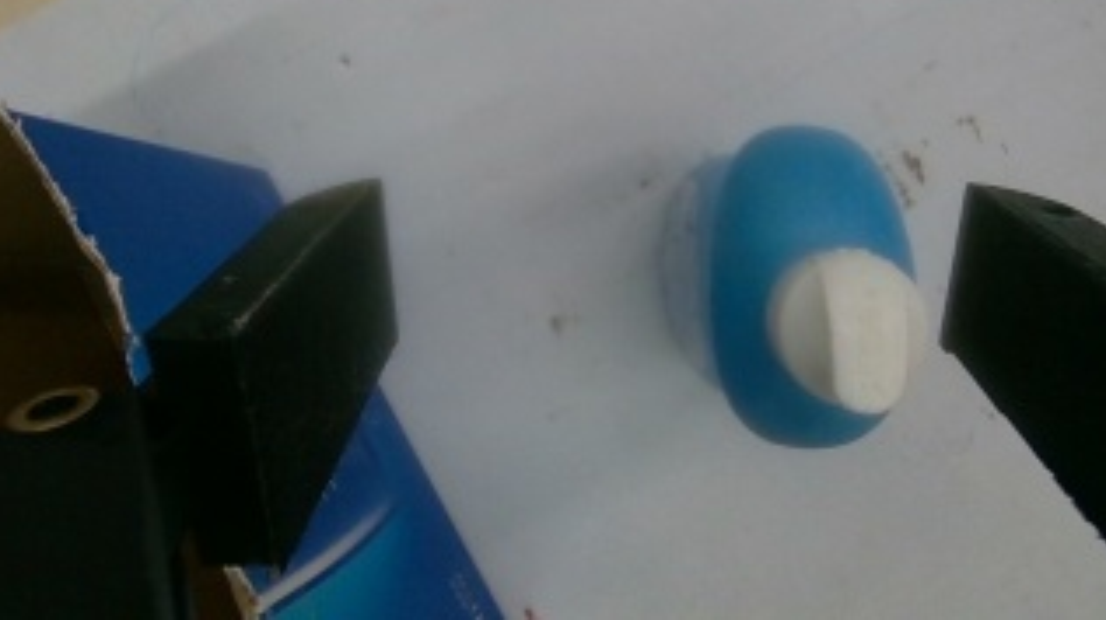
<question>Were the white cap located at <845, 299> exchanged with an item placed at the very middle of the picture, in which direction, left or right, would the white cap located at <845, 299> be carried?</question>
<answer>left</answer>
<question>If this picture were projected onto a screen, which side would the white cap located at <845, 299> be on for the audience in front: left or right?</question>
<answer>right</answer>
